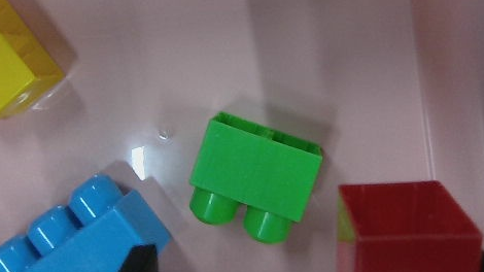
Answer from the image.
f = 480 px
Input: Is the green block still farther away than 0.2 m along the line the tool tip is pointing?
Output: Nope
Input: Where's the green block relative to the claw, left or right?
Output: Left
